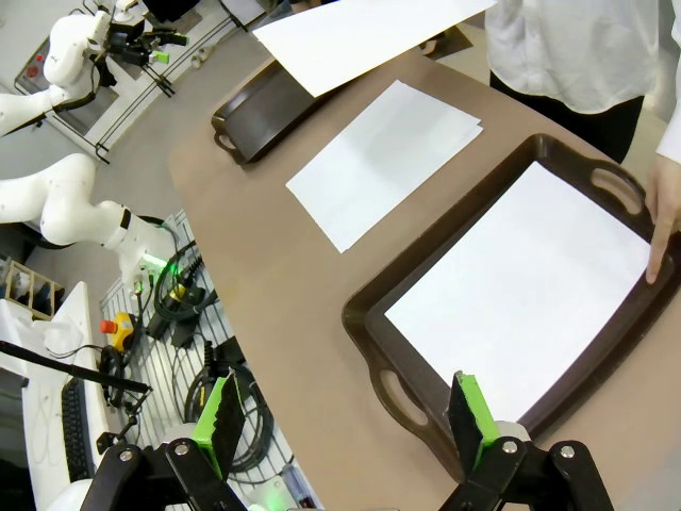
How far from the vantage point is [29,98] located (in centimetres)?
63.4

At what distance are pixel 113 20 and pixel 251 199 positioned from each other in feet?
1.666

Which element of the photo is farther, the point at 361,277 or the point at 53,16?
the point at 53,16

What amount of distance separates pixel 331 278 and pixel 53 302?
347.8 centimetres

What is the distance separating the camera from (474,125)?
55.7cm

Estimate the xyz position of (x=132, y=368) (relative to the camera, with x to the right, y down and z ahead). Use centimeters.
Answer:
(-56.9, 28.4, 91.0)

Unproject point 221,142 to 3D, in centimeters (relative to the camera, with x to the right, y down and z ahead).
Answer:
(-27.3, -27.7, 81.4)

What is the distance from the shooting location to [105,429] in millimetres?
791

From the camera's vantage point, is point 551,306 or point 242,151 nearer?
point 551,306

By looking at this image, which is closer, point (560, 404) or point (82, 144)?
point (560, 404)

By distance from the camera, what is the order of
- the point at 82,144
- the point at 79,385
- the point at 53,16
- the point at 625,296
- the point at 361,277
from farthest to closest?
the point at 82,144 → the point at 53,16 → the point at 79,385 → the point at 361,277 → the point at 625,296

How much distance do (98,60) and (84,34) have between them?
2.89 inches

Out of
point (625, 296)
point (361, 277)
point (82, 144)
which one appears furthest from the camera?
point (82, 144)

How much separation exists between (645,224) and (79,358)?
134.4 centimetres

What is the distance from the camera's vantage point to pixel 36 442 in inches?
35.93

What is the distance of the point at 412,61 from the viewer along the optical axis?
69.0 centimetres

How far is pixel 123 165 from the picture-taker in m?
3.324

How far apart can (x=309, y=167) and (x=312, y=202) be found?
8.5 centimetres

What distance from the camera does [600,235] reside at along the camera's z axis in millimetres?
397

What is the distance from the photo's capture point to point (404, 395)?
43.2 cm

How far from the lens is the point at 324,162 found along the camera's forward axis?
67.5 centimetres

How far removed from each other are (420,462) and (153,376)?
738mm

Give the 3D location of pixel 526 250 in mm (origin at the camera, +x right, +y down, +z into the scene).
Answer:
(227, -17, 437)
